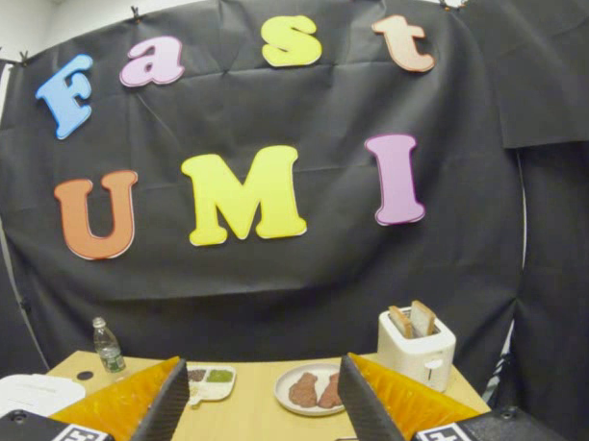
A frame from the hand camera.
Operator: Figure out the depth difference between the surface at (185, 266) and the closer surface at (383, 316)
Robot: 198mm
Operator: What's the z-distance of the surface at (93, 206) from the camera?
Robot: 831mm
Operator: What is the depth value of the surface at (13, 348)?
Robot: 678mm
